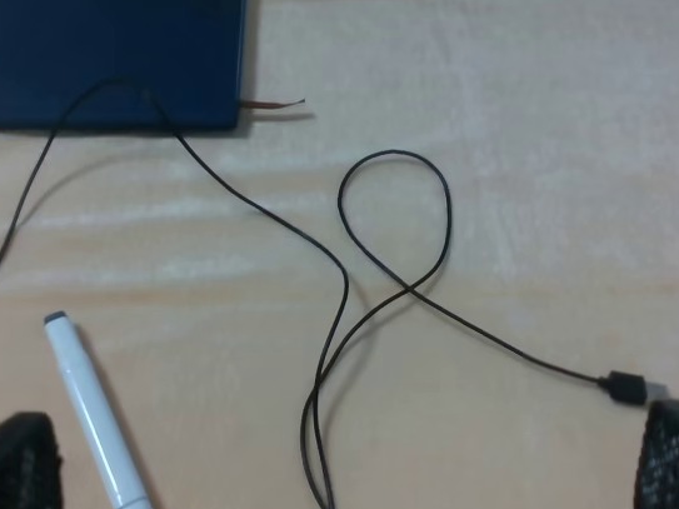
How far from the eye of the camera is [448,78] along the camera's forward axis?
1.726 feet

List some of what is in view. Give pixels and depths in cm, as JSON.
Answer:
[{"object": "notebook", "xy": [86, 43], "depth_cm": 50.8}, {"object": "pen", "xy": [104, 437], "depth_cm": 37.0}, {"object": "USB plug", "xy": [625, 387], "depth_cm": 39.7}, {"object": "reddish ribbon", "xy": [274, 105], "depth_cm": 49.7}]

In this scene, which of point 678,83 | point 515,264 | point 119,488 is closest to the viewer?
point 119,488

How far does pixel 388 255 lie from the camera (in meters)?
0.443

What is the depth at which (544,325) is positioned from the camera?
42.1 centimetres

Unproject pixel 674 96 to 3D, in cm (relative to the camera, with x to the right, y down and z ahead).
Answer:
(22.5, -10.6, 52.3)

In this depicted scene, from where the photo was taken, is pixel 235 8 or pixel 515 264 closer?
pixel 515 264

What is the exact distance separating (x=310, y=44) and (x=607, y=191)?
0.735 ft

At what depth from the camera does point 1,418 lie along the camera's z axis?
1.250 feet

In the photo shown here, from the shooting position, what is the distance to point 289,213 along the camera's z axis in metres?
0.458

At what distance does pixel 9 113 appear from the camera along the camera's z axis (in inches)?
18.64

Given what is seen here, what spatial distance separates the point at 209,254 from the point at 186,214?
0.033 m

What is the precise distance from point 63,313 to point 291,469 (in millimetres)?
149

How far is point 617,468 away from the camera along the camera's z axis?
379 millimetres

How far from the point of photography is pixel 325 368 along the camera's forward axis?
1.317 feet

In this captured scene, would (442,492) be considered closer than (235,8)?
Yes

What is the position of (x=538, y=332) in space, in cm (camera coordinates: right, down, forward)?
(10.9, 4.2, 41.9)

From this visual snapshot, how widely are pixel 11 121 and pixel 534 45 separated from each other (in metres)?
0.354
